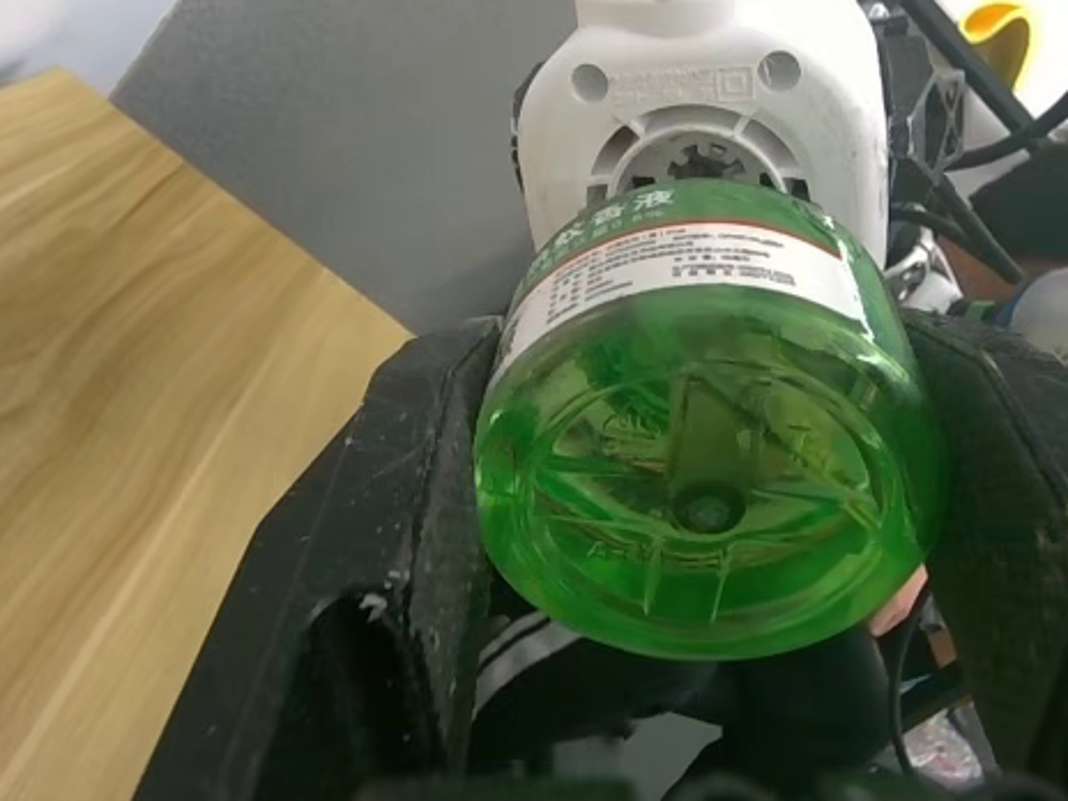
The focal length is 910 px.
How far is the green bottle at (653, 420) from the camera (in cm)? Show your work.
Actual span ≈ 3.9 cm
Edges: (479, 420), (931, 420)
Apparent span = 931 - 479 = 452 px
Depth = focal length × actual span / apparent span = 910 × 3.9 / 452 = 7.9 cm
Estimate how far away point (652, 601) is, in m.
0.090
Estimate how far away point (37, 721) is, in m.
0.271
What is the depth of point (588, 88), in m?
0.130
